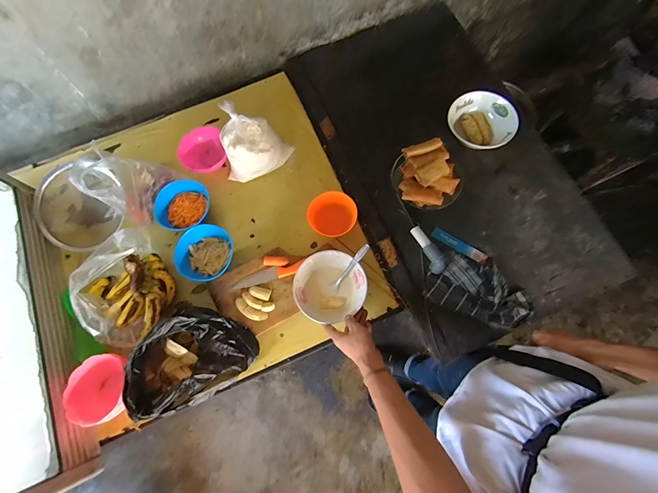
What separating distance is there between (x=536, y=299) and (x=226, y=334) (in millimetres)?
701

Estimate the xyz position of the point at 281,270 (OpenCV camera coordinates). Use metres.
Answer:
(-0.111, 0.057, 0.729)

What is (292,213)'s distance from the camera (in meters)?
0.81

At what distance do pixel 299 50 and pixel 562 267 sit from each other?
3.176 feet

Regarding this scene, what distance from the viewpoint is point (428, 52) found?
40.59 inches

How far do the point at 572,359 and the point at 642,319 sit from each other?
1751mm

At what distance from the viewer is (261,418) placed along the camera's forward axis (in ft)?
4.64

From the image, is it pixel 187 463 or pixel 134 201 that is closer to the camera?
pixel 134 201

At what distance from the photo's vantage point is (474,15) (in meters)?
1.22

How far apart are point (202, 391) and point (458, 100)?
3.067 feet

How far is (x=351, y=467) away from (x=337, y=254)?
1098mm

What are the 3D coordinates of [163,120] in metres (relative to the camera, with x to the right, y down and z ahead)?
(-0.507, -0.388, 0.951)

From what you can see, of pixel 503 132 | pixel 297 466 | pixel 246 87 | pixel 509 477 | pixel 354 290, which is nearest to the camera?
pixel 509 477

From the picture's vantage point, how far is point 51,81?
2.606ft

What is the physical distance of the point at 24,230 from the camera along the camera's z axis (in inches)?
30.43

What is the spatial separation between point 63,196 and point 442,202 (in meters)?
1.05

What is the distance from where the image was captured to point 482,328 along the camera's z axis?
2.232ft

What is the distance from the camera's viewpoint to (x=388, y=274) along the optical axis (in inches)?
29.09

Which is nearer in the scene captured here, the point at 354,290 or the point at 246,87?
the point at 354,290

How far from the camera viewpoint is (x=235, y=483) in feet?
4.44

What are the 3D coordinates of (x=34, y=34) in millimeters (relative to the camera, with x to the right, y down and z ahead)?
(-667, -480, 703)

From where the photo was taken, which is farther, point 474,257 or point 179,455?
point 179,455

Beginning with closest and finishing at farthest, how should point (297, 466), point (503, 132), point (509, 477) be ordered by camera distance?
point (509, 477) → point (503, 132) → point (297, 466)
